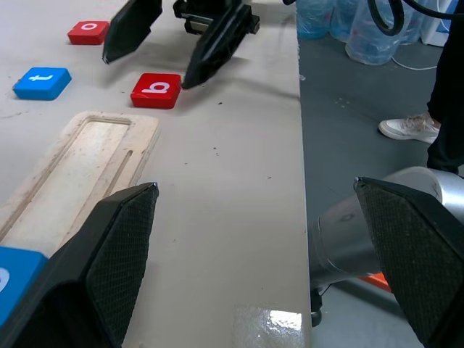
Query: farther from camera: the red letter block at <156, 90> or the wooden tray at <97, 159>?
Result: Of the red letter block at <156, 90> and the wooden tray at <97, 159>, the one sitting further away is the red letter block.
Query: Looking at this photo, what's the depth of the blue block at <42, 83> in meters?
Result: The blue block at <42, 83> is at a depth of 0.209 m.
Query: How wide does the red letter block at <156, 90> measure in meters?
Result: The red letter block at <156, 90> is approximately 0.032 m in width.
